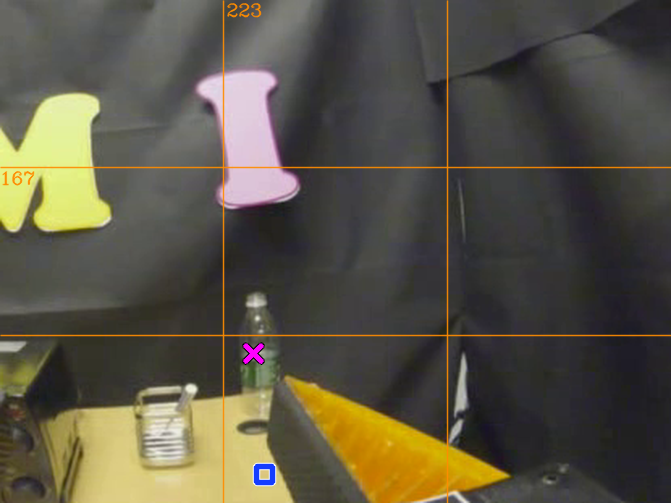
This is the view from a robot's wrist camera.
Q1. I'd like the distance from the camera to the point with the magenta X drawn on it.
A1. approx. 79.6 cm

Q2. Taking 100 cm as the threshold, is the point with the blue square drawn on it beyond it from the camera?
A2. no

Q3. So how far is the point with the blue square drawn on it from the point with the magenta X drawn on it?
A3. approx. 23.6 cm

